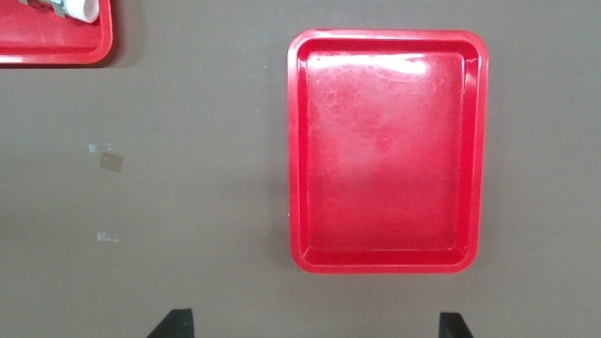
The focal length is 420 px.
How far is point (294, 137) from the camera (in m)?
0.562
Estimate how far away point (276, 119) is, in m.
0.586
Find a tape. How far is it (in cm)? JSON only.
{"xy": [104, 237], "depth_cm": 60.9}
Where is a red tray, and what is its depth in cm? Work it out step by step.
Location: (386, 103)
Edge pixels: (387, 30), (387, 271)
Apparent size = 271 − 30 = 241 px
Physical size ≈ 32.8 cm
Depth = focal length × physical size / apparent size = 420 × 32.8 / 241 = 57.2 cm
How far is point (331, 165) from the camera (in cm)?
59.6
